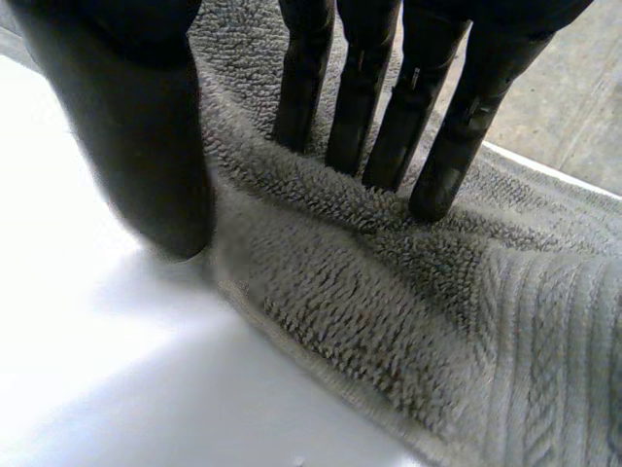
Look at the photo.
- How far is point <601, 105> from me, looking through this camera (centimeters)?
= 49
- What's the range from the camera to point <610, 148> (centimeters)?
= 49
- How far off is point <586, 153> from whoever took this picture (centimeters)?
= 51
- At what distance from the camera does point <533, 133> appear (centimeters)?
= 55
